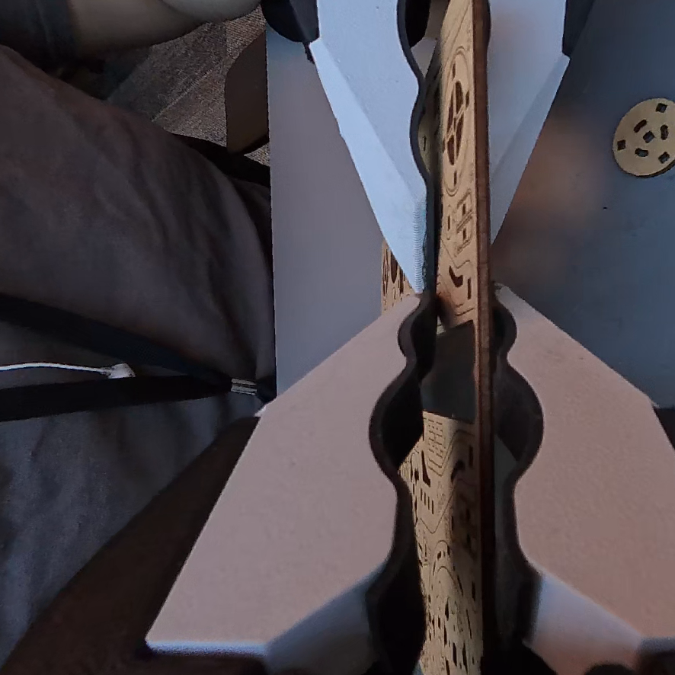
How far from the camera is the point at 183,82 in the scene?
212.1 centimetres

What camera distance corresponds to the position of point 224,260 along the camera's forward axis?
1.272 ft

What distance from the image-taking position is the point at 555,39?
0.138 metres

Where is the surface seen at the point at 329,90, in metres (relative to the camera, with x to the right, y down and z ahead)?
(0.000, -0.058, 0.148)

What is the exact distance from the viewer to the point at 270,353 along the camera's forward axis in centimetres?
38.9

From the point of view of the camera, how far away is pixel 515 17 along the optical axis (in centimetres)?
13.9

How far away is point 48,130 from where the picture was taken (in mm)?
348

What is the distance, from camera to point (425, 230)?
0.147 metres

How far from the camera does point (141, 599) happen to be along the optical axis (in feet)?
0.242

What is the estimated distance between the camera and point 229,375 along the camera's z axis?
1.202 ft
